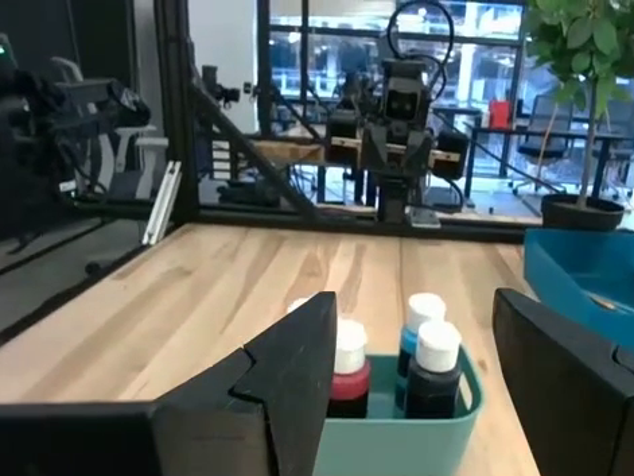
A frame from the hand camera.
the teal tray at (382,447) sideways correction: 0.011 metres to the left
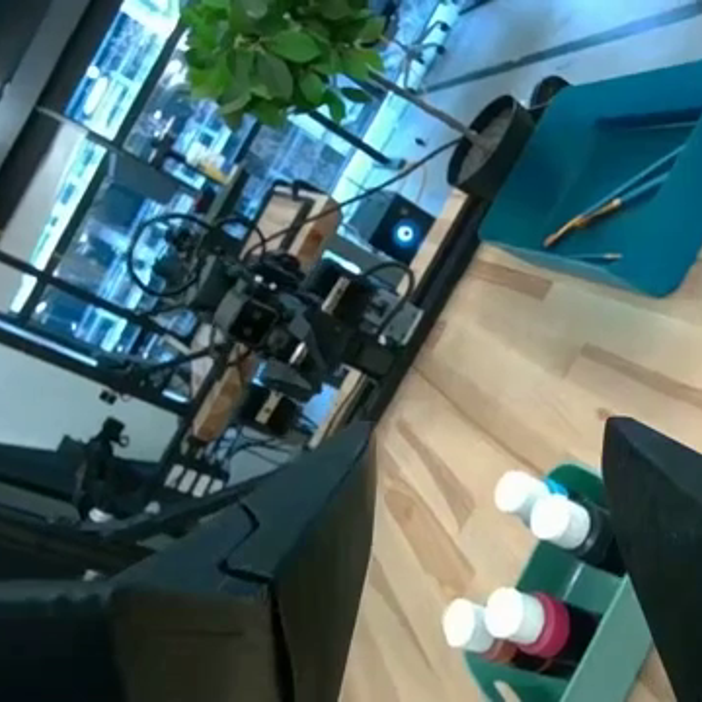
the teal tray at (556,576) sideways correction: 0.069 metres to the right
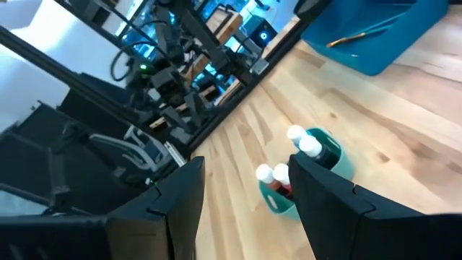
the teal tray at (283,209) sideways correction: 0.082 metres to the right
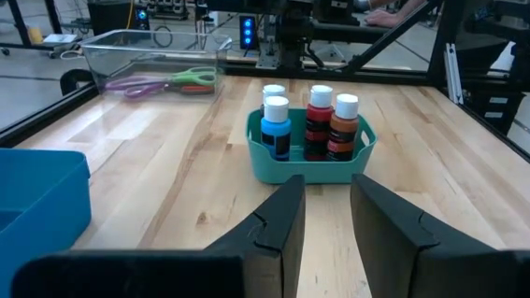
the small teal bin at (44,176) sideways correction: 0.254 metres to the left
